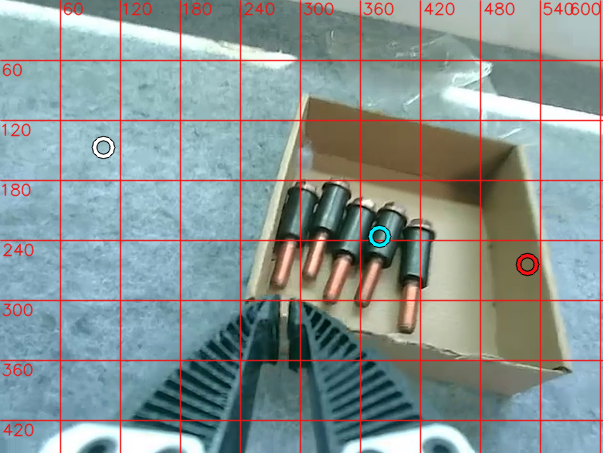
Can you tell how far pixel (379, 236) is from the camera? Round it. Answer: 26 cm or so.
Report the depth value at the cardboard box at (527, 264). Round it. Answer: 24 cm, roughly.
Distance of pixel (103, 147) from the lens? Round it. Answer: The depth is 28 cm.
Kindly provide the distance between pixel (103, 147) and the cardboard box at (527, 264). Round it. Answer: I'd say 28 cm.
